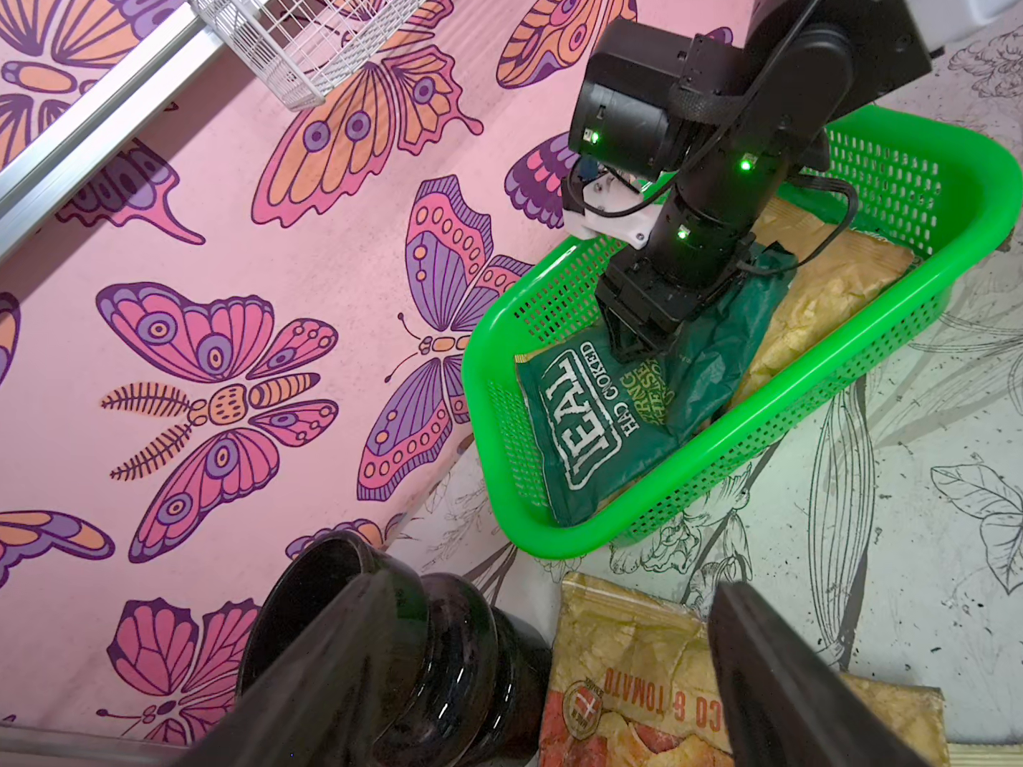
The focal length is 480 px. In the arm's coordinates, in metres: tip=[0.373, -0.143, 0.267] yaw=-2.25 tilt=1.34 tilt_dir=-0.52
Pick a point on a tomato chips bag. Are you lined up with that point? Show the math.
Tomato chips bag: pixel (631, 692)
Where the gripper would land if lowered straight down: below the picture
Gap right in the picture ≈ -0.100 m
Gap up in the picture ≈ 0.039 m
Picture right, in the arm's axes = (cos(yaw), sin(yaw)) = (cos(-2.25), sin(-2.25)) = (-0.628, -0.778)
Picture up, in the arm's axes = (-sin(yaw), cos(yaw)) = (0.778, -0.628)
Move = gap right × picture right + gap up × picture up = -0.100 × (-0.628, -0.778) + 0.039 × (0.778, -0.628) = (0.093, 0.053) m
Goal = tip + move = (0.373, -0.143) + (0.093, 0.053) = (0.466, -0.090) m
Distance to move = √(0.093² + 0.053²) = 0.107 m
Lined up (within 0.02 m)? 0.107 ≥ 0.02, so no
